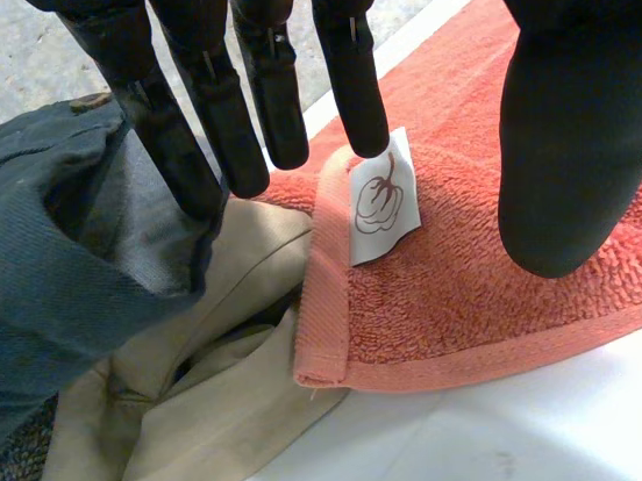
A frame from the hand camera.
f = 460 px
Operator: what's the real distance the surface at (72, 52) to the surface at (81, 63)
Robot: 1.4 cm
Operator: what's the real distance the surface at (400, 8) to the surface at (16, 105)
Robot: 58.2 cm
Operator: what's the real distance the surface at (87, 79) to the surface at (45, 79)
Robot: 4.3 cm
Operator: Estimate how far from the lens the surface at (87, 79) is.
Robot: 56.1 cm
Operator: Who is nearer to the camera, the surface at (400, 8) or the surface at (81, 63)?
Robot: The surface at (81, 63)
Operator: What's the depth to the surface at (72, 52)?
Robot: 55.0 cm
